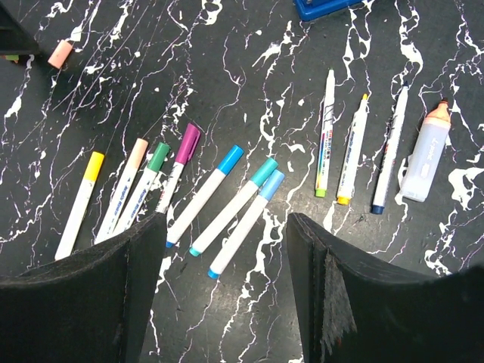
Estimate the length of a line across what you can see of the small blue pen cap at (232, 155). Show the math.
Real size ≈ 3.0 cm
Edges: (221, 172), (239, 147)
Apparent size = √((239 − 221)² + (172 − 147)²) = 31 px
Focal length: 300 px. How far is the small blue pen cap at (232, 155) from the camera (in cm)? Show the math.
Depth = focal length × real size / apparent size = 300 × 3.0 / 31 = 29.0 cm
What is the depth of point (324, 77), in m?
0.305
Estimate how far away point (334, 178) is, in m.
0.294
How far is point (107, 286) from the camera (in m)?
0.079
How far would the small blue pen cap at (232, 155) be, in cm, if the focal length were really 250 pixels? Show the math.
Depth = focal length × real size / apparent size = 250 × 3.0 / 31 = 24.2 cm
